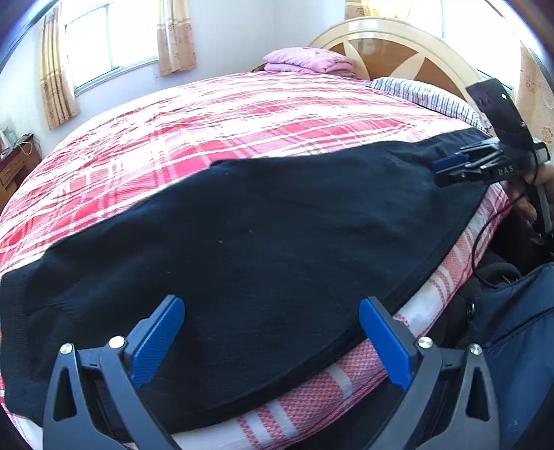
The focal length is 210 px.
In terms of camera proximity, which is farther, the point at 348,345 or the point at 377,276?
the point at 377,276

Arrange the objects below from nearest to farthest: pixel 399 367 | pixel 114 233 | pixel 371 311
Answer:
pixel 399 367, pixel 371 311, pixel 114 233

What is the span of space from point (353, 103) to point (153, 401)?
24.03 inches

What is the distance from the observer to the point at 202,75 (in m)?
1.623

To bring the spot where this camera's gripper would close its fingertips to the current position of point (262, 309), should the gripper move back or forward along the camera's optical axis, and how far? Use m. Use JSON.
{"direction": "back", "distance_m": 0.024}

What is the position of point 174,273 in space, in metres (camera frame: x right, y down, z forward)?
(-0.056, 0.021, 0.113)

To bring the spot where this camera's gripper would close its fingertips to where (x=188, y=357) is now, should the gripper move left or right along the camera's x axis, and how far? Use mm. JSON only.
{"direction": "left", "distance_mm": 40}

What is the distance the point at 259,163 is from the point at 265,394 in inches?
6.26

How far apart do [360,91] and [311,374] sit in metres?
0.861

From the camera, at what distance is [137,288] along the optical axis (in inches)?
4.08

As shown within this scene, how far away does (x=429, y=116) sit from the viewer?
15.77 inches

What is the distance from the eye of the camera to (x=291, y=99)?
16.46 inches

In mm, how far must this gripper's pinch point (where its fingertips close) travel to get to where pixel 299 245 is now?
34

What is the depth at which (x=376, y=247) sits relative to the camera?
0.135 metres

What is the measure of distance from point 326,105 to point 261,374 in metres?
0.480

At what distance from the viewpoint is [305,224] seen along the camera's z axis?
14.2 centimetres

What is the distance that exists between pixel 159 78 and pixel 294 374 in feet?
7.790

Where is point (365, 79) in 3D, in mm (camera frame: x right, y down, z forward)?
(643, -1072, 1045)

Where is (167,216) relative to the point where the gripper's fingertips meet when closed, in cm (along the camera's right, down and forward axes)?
(-6.8, -4.8, 0.0)

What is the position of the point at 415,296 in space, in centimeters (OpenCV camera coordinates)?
(10.2, 4.2, 12.2)

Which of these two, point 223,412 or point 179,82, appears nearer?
point 223,412

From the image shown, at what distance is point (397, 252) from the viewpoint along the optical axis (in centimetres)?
13.3

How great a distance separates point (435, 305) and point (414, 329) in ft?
0.099

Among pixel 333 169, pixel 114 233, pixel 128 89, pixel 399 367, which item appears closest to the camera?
pixel 399 367

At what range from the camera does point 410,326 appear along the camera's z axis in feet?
0.362

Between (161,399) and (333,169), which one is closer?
(161,399)

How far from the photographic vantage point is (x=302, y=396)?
0.285 feet
